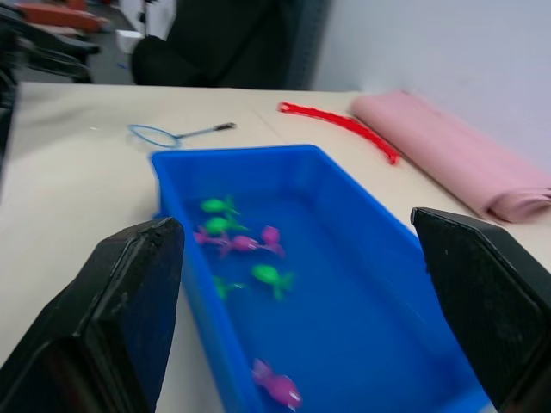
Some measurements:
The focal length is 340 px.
1. Is the spot at pixel [316, 182] more remote from the camera than the spot at pixel [285, 271]?
yes
2. what depth is the spot at pixel [306, 201] at
[mm] Number only.
406
3. For the log: distance between the spot at pixel [316, 182] and the spot at pixel [306, 201]? [mm] Number only.
28
4. Please report the distance between the lens and the spot at pixel [461, 232]. [mm] Number only.
75
5. how far away is the spot at pixel [353, 138] from the camera in this shot
[mm] Number only.
688
6. Which one is more in the foreground, the spot at pixel [389, 231] or the spot at pixel [475, 279]?
spot at pixel [475, 279]
7. Measure the straight-line distance from the spot at pixel [389, 231] to the spot at pixel [475, 279]. [mm] Number only.
245
